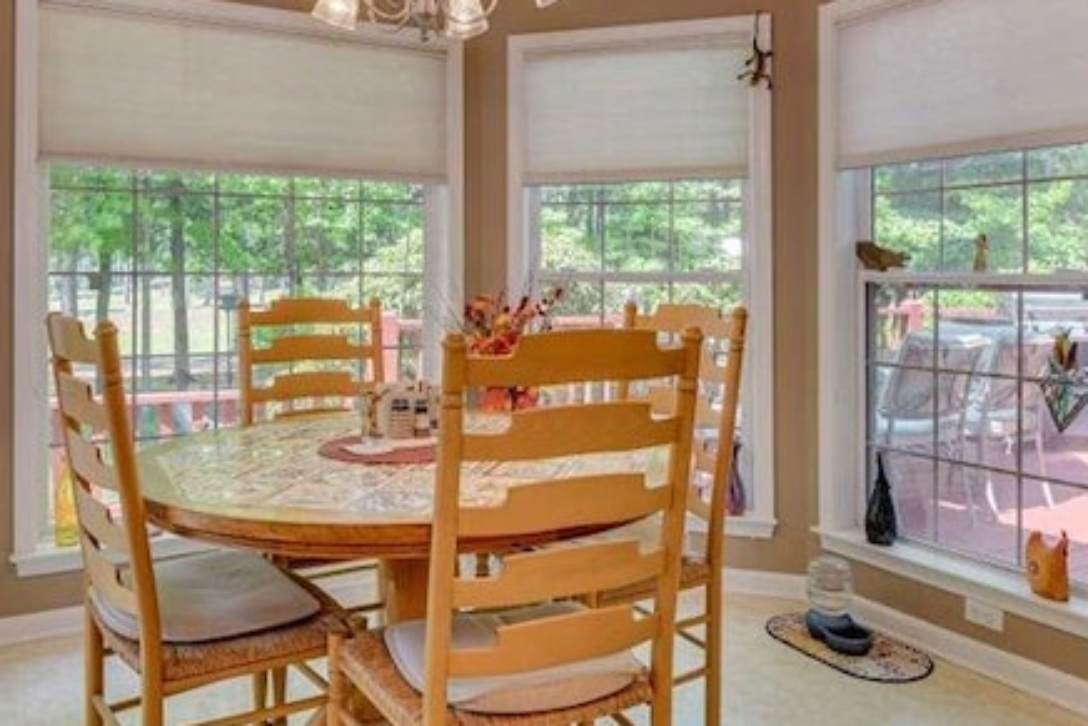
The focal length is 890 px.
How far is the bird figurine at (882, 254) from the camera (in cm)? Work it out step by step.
Opposite edges: (855, 253), (909, 259)
Real span ≈ 19.3 cm
Span in pixels = √((909 − 855)² + (259 − 253)²) = 54 px
Distance = focal length × real span ÷ span in pixels = 890 × 19.3 ÷ 54 = 318.1 cm
